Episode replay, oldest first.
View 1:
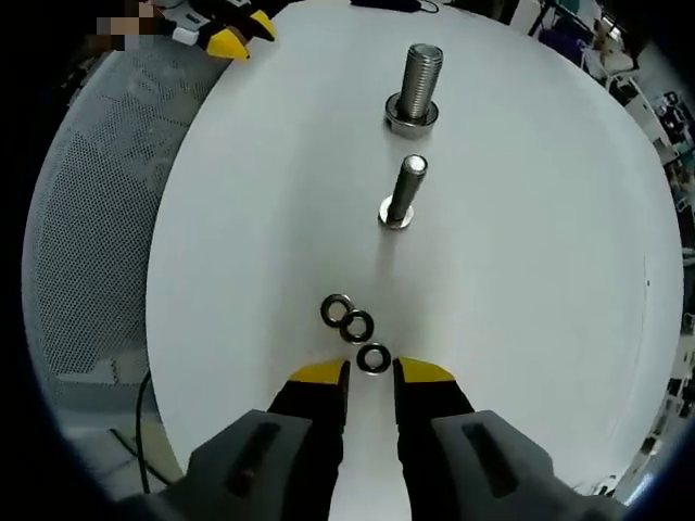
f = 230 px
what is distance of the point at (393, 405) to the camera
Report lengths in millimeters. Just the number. 119
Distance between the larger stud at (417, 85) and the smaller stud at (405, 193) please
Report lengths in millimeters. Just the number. 72
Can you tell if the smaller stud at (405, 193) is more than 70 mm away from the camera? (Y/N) Y
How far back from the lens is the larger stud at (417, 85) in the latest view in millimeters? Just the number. 98
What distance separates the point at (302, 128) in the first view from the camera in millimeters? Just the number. 145
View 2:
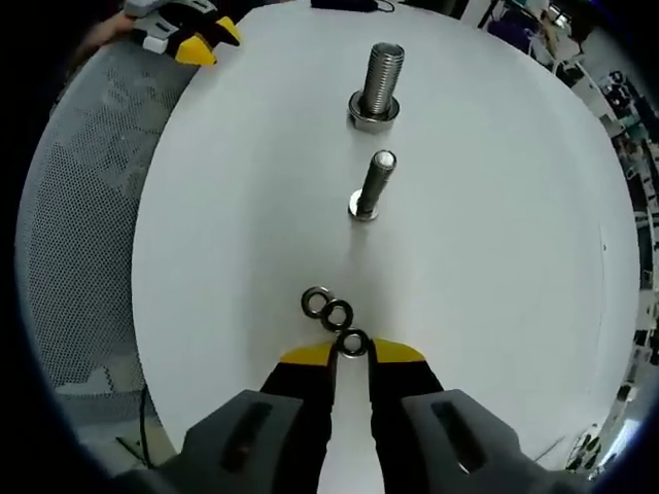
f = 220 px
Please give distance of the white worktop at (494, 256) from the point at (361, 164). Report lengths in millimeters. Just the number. 120
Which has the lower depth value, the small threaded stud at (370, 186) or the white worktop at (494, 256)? small threaded stud
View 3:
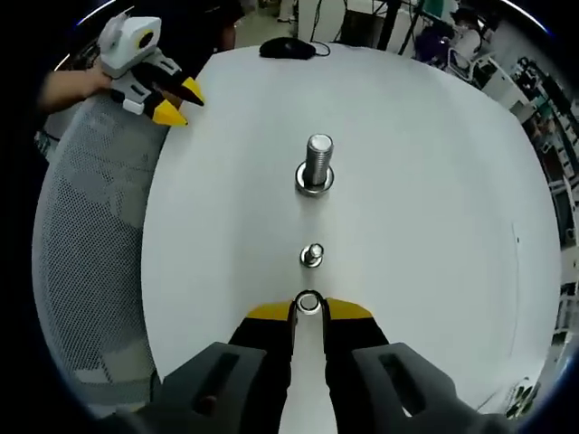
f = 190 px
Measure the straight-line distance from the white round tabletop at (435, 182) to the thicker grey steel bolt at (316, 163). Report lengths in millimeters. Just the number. 171
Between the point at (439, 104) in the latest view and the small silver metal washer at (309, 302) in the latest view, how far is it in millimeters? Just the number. 409
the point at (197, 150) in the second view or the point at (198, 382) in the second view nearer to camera point at (198, 382) in the second view
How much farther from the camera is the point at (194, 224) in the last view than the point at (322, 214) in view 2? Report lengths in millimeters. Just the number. 46
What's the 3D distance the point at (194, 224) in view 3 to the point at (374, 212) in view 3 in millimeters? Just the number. 188
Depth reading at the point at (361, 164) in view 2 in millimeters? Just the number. 140
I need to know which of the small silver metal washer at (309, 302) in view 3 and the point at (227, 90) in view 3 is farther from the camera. point at (227, 90) in view 3
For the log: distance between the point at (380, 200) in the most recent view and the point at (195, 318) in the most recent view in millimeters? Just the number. 229
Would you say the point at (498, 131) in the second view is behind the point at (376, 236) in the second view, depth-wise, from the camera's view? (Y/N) Y
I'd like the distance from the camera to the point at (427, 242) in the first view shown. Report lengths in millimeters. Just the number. 132
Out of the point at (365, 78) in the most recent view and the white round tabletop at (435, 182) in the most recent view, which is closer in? white round tabletop at (435, 182) in the most recent view
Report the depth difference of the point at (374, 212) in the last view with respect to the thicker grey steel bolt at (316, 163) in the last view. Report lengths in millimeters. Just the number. 43
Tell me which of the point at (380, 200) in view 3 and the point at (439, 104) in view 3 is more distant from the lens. point at (439, 104) in view 3
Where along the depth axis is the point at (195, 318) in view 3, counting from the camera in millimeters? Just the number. 152
